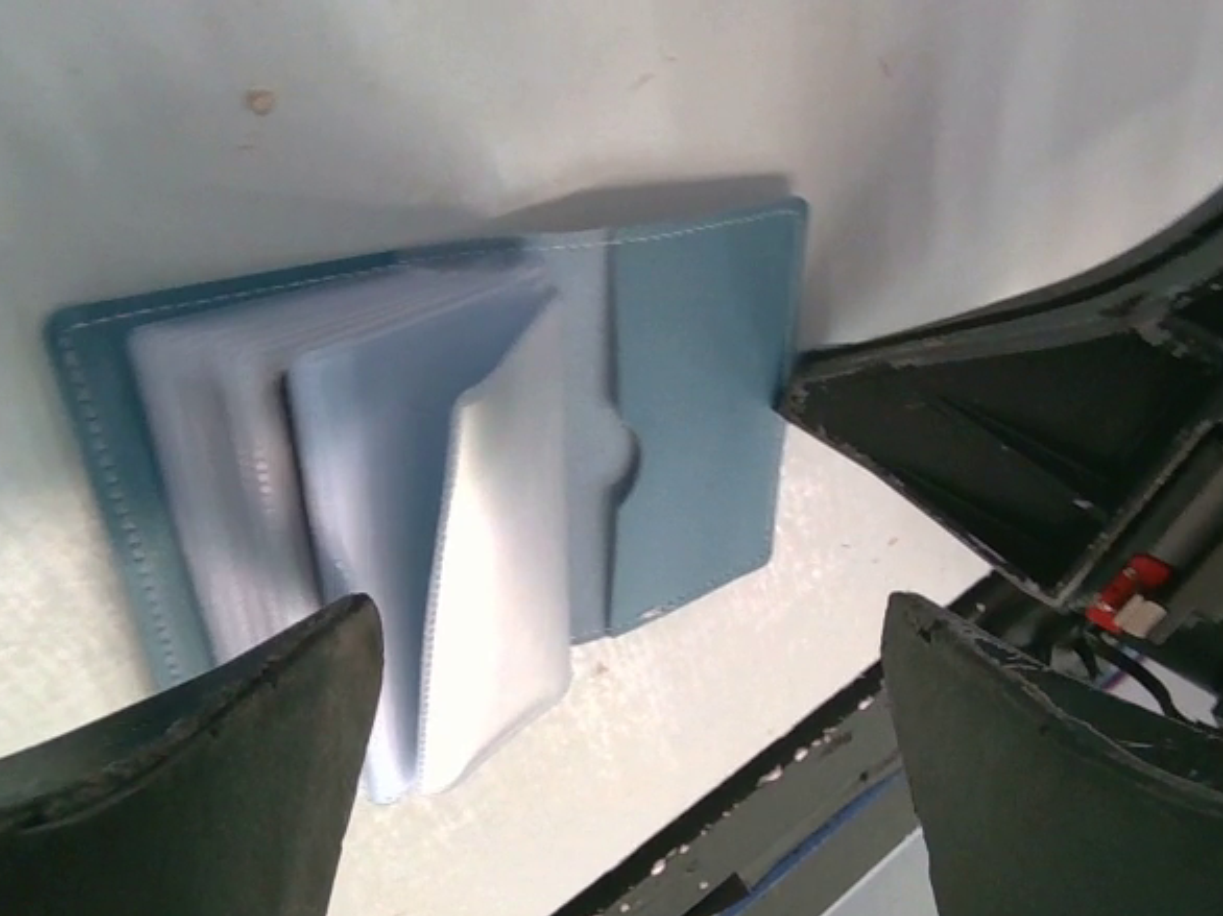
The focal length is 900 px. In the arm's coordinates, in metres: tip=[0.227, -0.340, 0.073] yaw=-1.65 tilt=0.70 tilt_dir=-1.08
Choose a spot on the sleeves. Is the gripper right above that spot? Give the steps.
Sleeves: at (441, 524)
Spot straight below the gripper: (516, 515)
Error right in the picture ≈ -0.018 m
Error up in the picture ≈ 0.008 m
Picture right, in the arm's axes = (cos(yaw), sin(yaw)) = (cos(-1.65), sin(-1.65)) = (-0.079, -0.997)
Picture up, in the arm's axes = (-sin(yaw), cos(yaw)) = (0.997, -0.079)
Move = error right · picture right + error up · picture up = -0.018 · (-0.079, -0.997) + 0.008 · (0.997, -0.079) = (0.009, 0.017) m
Target = tip + move = (0.227, -0.340) + (0.009, 0.017) = (0.236, -0.323) m
Length of the move = √(0.009² + 0.017²) = 0.019 m
Lined up (within 0.02 m)? 0.019 < 0.02, so yes
